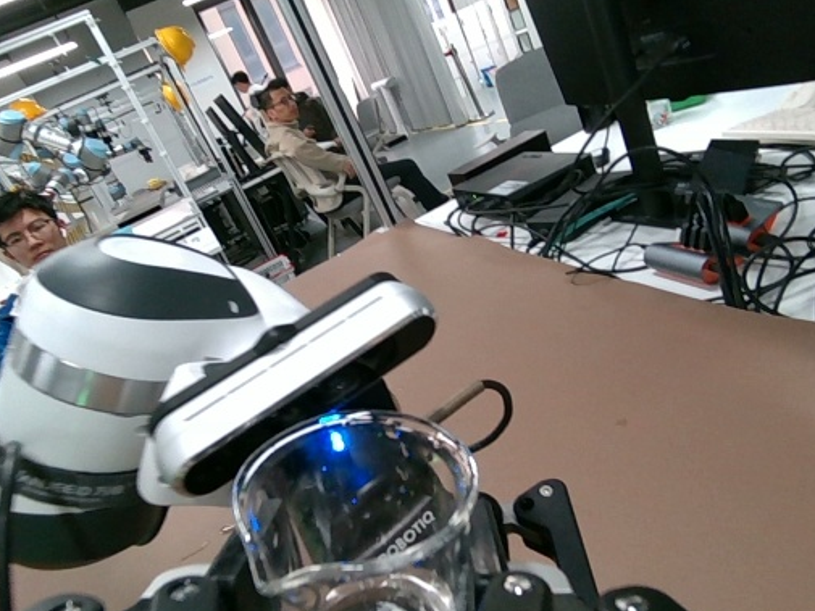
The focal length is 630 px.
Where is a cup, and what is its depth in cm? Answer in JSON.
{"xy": [352, 503], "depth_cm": 16.4}
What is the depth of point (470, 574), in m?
0.129
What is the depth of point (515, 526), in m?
0.265
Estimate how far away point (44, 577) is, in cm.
67.4
